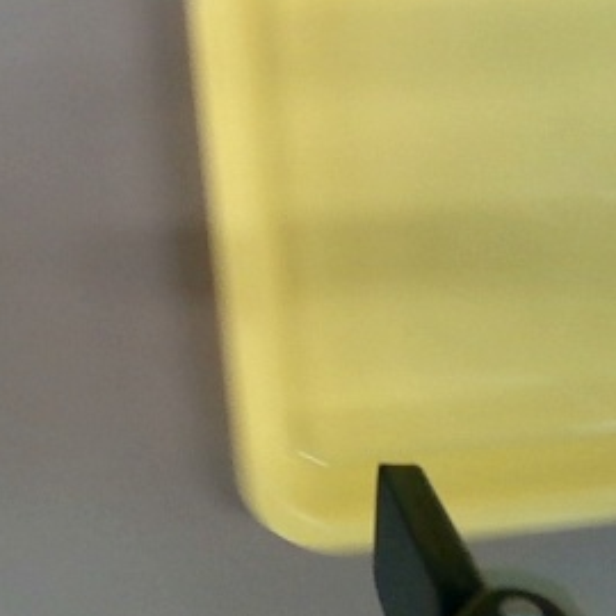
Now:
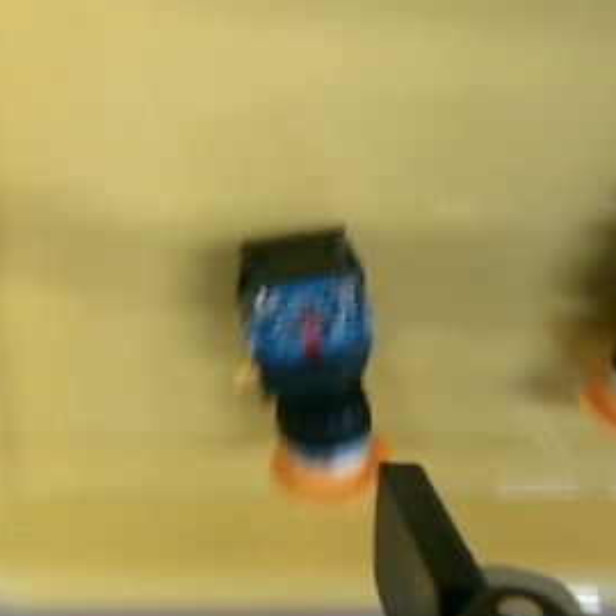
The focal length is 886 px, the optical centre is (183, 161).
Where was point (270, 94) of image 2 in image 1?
[501, 119]
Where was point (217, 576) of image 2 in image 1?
[502, 496]
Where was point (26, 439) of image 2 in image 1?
[335, 410]
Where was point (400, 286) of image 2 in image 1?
[607, 249]
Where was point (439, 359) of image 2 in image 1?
out of view
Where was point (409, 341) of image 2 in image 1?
out of view
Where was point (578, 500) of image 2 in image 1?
out of view
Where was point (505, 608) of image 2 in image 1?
on the gripper
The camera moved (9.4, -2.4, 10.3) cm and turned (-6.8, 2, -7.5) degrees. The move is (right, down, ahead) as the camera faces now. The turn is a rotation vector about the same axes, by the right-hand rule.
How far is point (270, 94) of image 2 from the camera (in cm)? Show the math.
Same point in image 1: (501, 119)
Lens distortion: small
Corrected for the turn = (501, 119) rotated by (6.8, -2, 7.5) degrees = (479, 54)
Disparity in x = 479 - 270 = 209 px
Pixels from centre = 479 - 183 = 296 px
Depth = (focal length * move right - pixels from centre * move ahead) / disparity = (886 * 9.4 - 296 * 10.3) / 209 = (8328.4 - 3048.8) / 209 = 5279.6 / 209 = 25.3 cm
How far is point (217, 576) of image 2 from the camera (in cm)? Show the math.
Same point in image 1: (502, 496)
Lens distortion: small
Corrected for the turn = (502, 496) rotated by (6.8, -2, 7.5) degrees = (419, 412)
Disparity in x = 419 - 217 = 202 px
Pixels from centre = 419 - 183 = 236 px
Depth = (focal length * move right - pixels from centre * move ahead) / disparity = (886 * 9.4 - 236 * 10.3) / 202 = (8328.4 - 2430.8) / 202 = 5897.6 / 202 = 29.2 cm
